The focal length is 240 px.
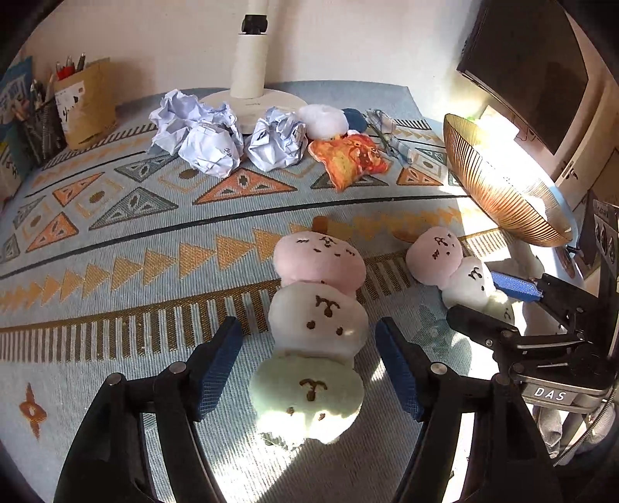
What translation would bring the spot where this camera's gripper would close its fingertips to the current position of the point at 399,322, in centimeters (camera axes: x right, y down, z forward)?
(6.0, 0.6, 1.1)

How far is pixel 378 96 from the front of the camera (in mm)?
366

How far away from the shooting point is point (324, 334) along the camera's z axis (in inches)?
3.81

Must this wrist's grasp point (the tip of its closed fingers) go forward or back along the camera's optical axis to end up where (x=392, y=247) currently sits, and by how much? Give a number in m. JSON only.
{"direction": "forward", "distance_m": 0.047}

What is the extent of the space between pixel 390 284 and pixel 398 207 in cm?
8.8

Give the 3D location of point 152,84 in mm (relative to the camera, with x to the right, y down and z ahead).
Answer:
(-246, -278, 242)

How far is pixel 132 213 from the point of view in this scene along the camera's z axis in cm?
15.1

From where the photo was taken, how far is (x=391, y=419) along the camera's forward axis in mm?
105

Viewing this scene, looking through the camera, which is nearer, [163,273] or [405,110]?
[163,273]

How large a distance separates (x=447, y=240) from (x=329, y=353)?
0.119 meters

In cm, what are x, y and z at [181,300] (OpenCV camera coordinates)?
(-7.3, 2.5, 12.4)

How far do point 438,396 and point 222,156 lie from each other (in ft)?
0.648

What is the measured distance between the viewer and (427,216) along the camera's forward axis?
21.2 cm

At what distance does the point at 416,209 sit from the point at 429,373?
0.595ft

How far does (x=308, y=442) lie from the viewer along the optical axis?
0.093 meters

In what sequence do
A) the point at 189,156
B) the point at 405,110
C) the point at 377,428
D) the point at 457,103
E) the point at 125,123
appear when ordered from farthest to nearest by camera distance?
the point at 457,103 > the point at 405,110 > the point at 125,123 > the point at 189,156 > the point at 377,428

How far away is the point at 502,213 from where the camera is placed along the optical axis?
0.650ft

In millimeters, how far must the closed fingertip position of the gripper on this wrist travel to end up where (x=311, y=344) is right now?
35

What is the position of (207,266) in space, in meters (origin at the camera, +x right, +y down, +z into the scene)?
(-0.062, 0.005, 0.140)

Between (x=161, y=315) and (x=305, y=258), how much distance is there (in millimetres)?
89

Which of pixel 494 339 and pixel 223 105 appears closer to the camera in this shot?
pixel 494 339

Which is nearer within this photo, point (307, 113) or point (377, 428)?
point (377, 428)

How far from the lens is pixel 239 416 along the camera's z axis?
0.096 metres

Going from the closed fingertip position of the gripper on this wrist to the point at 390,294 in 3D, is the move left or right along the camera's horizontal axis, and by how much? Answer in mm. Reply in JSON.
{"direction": "right", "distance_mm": 57}

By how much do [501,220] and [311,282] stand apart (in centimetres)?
25.6

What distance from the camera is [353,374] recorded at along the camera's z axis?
0.092 m

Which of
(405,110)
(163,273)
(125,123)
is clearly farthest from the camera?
(405,110)
